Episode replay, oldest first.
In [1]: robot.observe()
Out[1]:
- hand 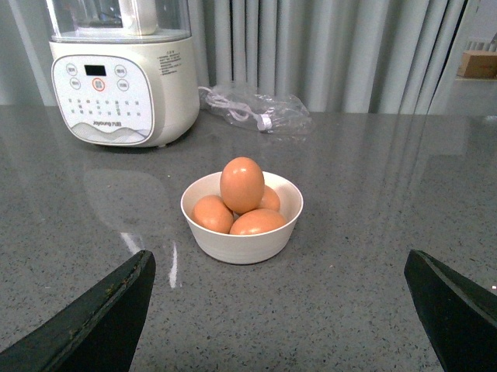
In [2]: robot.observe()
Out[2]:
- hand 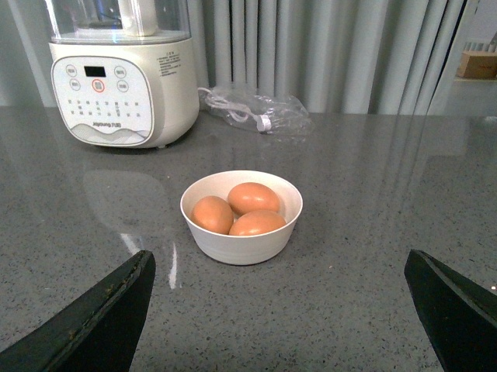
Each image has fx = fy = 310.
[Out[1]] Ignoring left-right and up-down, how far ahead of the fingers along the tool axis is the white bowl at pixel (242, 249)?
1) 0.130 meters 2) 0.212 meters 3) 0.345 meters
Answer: 1
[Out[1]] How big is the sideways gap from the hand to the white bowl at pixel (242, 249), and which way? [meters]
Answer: left by 0.014 meters
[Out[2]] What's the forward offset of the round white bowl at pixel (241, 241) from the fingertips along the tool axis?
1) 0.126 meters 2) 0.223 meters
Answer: 1
